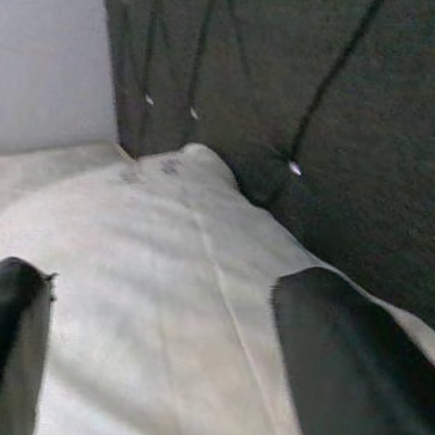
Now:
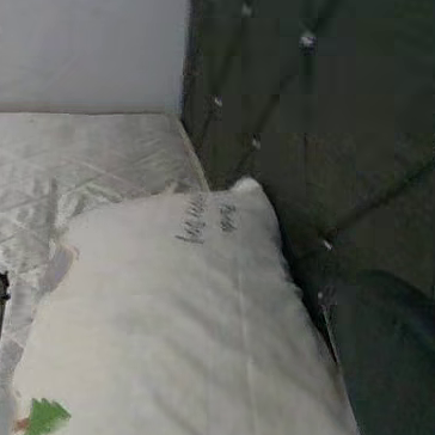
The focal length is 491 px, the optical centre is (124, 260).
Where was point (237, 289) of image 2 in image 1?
[190, 211]
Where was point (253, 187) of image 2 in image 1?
[198, 148]
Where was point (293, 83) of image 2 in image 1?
[216, 12]
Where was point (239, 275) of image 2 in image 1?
[191, 201]
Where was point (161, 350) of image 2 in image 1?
[92, 280]
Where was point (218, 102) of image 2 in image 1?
[149, 100]
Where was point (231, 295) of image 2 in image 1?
[182, 216]
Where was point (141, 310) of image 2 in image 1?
[63, 246]
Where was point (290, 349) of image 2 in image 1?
[274, 256]
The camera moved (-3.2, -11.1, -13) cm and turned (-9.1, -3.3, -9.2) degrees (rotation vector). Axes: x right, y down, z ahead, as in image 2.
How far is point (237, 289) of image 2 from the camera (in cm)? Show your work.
In image 1: (190, 211)
Lens distortion: small
Without the rotation = (190, 211) rotated by (9.1, 3.3, 9.2) degrees = (235, 144)
Shift in y = 144 - 289 = -145 px
Pixels from centre = 144 - 260 = -116 px
Depth = (focal length * move down - pixels from centre * move ahead) / shift = (491 * (-11.1) - (-116) * (-13)) / (-145) = (-5450.1 - 1508) / (-145) = -6958.1 / (-145) = 48.0 cm
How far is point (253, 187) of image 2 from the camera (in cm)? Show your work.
In image 1: (198, 148)
Lens distortion: small
Without the rotation = (198, 148) rotated by (9.1, 3.3, 9.2) degrees = (256, 77)
Shift in y = 77 - 187 = -110 px
Pixels from centre = 77 - 260 = -183 px
Depth = (focal length * move down - pixels from centre * move ahead) / shift = (491 * (-11.1) - (-183) * (-13)) / (-110) = (-5450.1 - 2379) / (-110) = -7829.1 / (-110) = 71.2 cm
